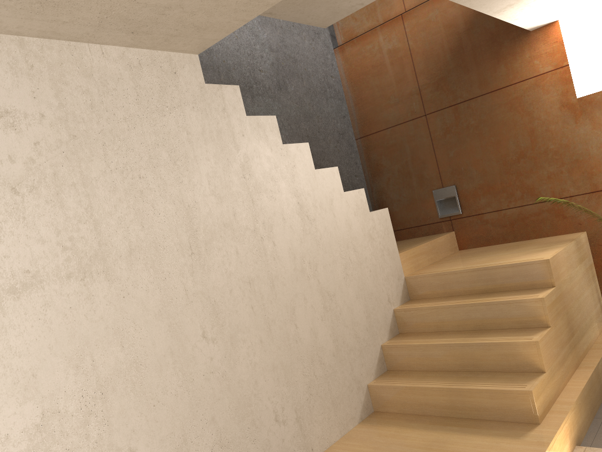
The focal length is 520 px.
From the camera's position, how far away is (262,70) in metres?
4.38

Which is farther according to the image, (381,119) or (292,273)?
(381,119)

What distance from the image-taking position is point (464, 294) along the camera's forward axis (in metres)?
3.67

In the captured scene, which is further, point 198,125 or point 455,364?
point 455,364

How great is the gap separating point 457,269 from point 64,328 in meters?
2.64

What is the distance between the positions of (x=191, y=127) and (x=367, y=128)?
2.74 meters

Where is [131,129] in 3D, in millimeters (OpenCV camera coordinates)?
(-789, -451, 2434)

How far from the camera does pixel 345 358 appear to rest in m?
3.28

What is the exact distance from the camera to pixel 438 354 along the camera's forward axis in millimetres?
3308

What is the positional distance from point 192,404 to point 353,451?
1.03 m

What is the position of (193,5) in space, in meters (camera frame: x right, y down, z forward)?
(-0.46, -0.94, 2.23)

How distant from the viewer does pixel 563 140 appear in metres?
4.01

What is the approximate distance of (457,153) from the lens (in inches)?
180

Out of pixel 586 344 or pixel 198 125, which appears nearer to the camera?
pixel 198 125

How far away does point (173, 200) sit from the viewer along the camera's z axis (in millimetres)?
2533

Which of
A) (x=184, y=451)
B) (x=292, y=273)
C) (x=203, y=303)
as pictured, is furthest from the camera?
(x=292, y=273)

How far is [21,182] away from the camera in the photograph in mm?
2031

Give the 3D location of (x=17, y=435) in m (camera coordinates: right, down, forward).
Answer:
(-1.02, 0.75, 1.87)

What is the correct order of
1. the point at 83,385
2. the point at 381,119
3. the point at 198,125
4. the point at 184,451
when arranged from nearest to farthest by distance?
the point at 83,385 → the point at 184,451 → the point at 198,125 → the point at 381,119

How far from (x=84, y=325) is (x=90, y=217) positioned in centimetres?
45

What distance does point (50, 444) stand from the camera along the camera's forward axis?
6.38ft

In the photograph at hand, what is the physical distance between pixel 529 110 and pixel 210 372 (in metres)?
3.20

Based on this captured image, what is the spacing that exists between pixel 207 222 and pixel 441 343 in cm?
167
